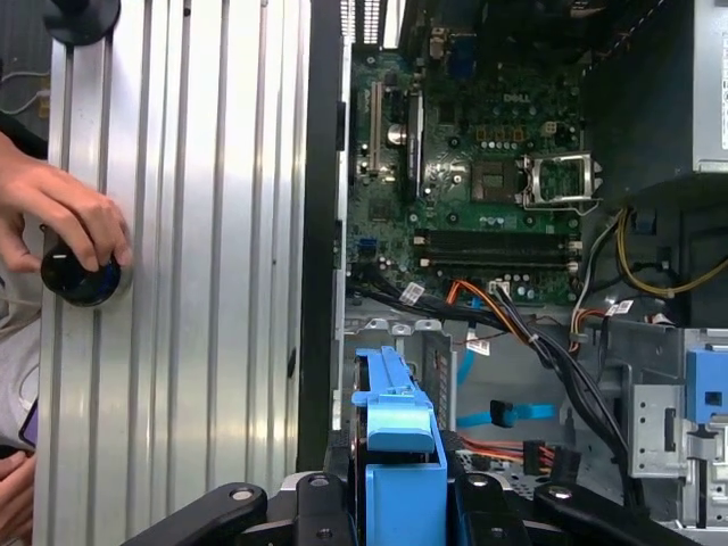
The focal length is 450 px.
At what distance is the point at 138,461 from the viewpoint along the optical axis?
0.450 meters

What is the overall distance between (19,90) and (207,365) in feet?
4.441

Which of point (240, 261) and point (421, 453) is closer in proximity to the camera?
point (421, 453)

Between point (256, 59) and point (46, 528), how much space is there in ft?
1.710

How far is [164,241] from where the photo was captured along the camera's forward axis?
0.458 meters

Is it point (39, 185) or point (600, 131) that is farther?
point (600, 131)

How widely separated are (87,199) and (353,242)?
0.804ft

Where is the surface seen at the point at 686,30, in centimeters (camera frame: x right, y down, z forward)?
(22.5, -17.2, 30.9)

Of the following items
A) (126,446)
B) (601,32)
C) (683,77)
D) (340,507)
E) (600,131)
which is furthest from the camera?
(126,446)

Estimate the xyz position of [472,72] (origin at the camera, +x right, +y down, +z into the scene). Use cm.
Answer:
(10.9, -20.2, 43.9)

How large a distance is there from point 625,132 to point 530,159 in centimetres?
8.3

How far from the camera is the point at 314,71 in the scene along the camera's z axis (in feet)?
0.931

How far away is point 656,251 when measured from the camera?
1.470ft

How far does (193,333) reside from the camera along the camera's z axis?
456 millimetres

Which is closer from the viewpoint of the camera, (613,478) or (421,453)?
(421,453)

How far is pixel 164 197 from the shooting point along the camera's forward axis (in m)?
0.460

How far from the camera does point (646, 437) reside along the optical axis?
29.1 centimetres

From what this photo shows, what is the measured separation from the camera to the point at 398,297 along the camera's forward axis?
372mm

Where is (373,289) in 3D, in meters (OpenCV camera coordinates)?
(0.011, 0.010, 0.386)

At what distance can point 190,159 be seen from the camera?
461 mm

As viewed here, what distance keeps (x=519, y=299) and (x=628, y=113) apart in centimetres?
18.5

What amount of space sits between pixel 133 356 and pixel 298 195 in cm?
23.5

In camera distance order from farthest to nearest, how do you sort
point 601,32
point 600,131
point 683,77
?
point 600,131 → point 601,32 → point 683,77
